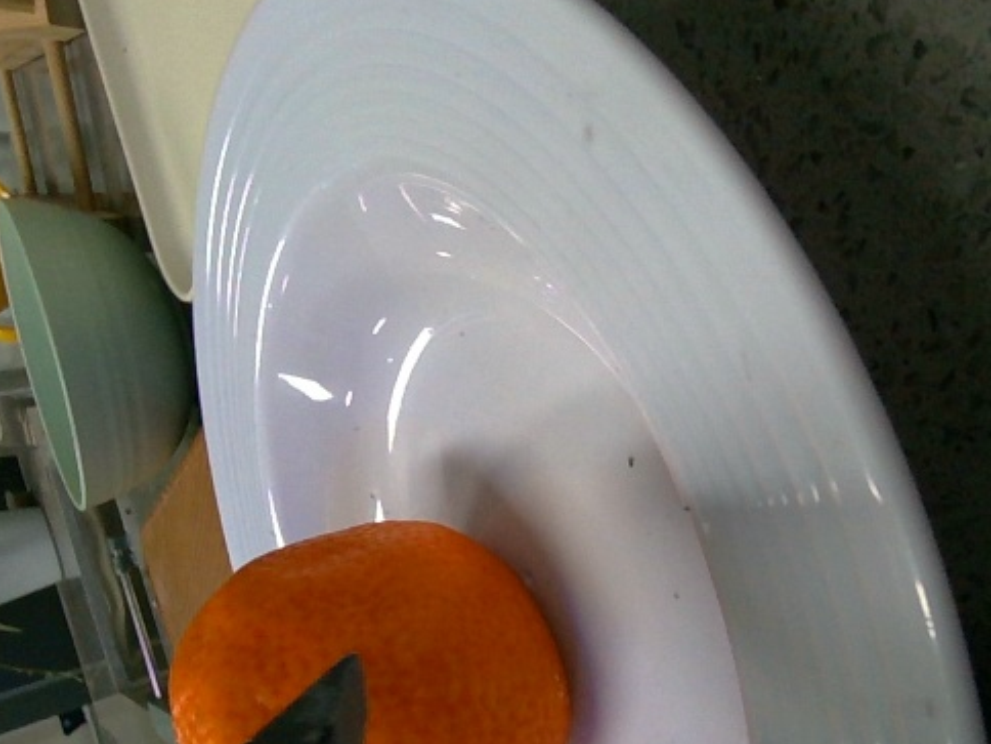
Seen from the wrist camera, the plate seen at column 504, row 306 is offset from the fingertips by 16 millimeters left.
Along its own axes, the gripper should go toward the orange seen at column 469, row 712 by 21 millimeters left and 29 millimeters down.
